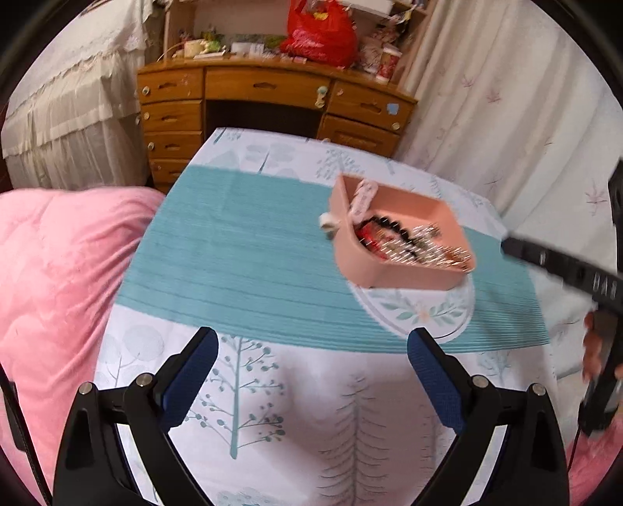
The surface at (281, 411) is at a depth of 7 in.
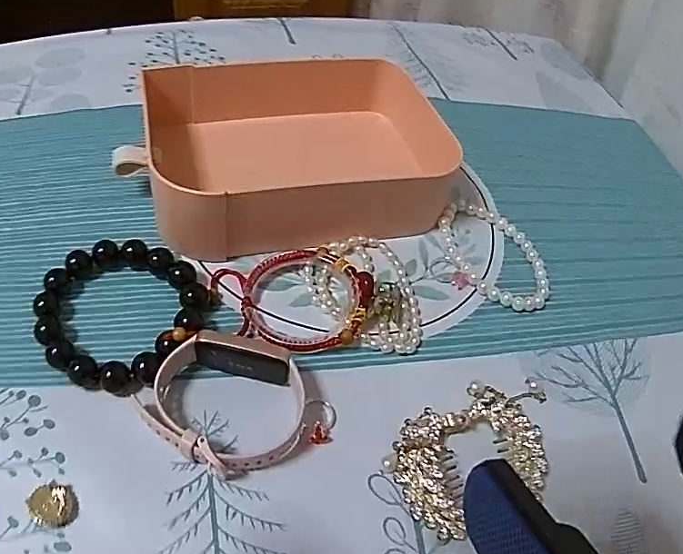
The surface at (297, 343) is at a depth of 10 in.
